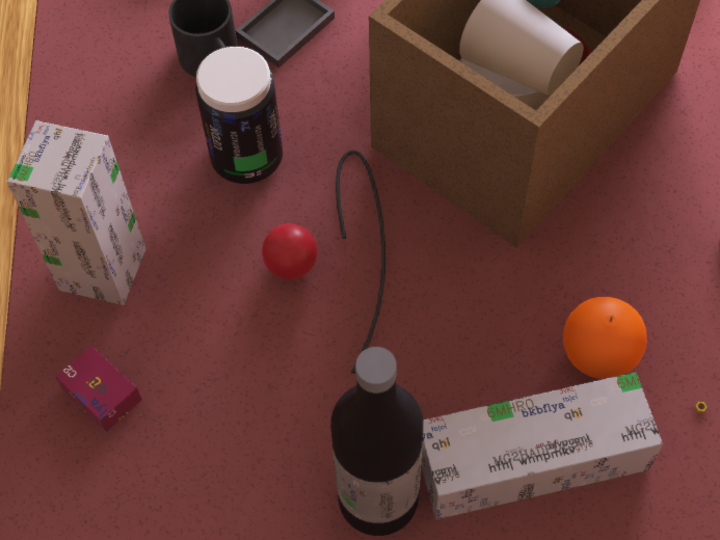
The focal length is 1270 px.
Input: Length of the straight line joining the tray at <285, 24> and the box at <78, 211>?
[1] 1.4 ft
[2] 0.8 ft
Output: 1
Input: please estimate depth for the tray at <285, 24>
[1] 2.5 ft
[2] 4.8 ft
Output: 2
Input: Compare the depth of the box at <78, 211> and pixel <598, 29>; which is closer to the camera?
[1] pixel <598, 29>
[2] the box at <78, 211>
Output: 2
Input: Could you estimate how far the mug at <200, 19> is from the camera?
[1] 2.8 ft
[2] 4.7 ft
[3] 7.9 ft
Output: 2
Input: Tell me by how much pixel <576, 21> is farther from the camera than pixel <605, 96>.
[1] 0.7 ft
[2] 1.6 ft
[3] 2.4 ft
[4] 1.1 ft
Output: 1
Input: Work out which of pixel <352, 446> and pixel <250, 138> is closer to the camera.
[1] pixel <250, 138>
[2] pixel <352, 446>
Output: 2
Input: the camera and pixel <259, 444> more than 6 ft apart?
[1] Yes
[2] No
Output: 2
